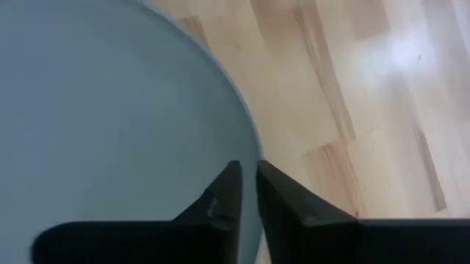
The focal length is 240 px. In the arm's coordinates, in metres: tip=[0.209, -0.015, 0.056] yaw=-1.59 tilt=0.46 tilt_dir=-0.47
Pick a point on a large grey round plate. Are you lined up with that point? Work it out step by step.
Large grey round plate: at (126, 127)
Where the gripper would land: (229, 162)
Error right in the image ≈ -0.069 m
Error up in the image ≈ 0.024 m
Image right, in the arm's axes = (cos(yaw), sin(yaw)) = (cos(-1.59), sin(-1.59)) = (-0.019, -1.000)
Image up, in the arm's axes = (-sin(yaw), cos(yaw)) = (1.000, -0.019)
Move = error right · image right + error up · image up = -0.069 · (-0.019, -1.000) + 0.024 · (1.000, -0.019) = (0.025, 0.069) m
New position = tip + move = (0.209, -0.015) + (0.025, 0.069) = (0.234, 0.054) m
Length of the move = √(0.025² + 0.069²) = 0.073 m
Lined up (within 0.02 m)? 0.073 ≥ 0.02, so no
